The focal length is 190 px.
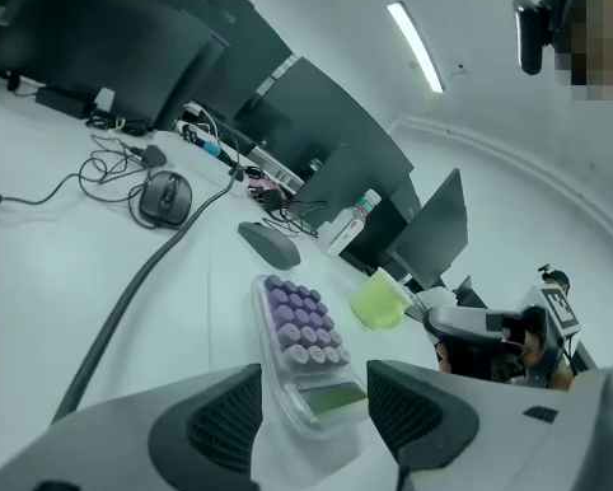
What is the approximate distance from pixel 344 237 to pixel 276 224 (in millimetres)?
170

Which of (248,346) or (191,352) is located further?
(248,346)

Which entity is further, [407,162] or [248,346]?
[407,162]

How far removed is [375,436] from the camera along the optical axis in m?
0.12

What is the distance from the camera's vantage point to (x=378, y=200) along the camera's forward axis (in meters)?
0.47

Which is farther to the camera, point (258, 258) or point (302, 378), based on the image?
point (258, 258)

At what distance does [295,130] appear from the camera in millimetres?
619

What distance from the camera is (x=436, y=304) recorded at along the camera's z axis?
984 millimetres

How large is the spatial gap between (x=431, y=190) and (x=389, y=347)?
2.91 metres

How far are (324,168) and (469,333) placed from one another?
1.551 ft

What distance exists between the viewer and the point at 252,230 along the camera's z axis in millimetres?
269

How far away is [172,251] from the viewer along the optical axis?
0.16 meters

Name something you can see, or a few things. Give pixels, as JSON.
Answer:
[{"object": "calculator", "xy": [304, 347]}]

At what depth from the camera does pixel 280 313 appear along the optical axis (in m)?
0.15

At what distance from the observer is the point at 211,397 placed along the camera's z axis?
0.05 meters

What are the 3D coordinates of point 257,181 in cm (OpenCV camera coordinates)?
(-14.0, -18.6, 54.1)

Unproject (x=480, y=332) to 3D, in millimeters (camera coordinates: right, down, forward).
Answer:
(160, 76, 128)

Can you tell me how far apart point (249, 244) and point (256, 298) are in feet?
0.39
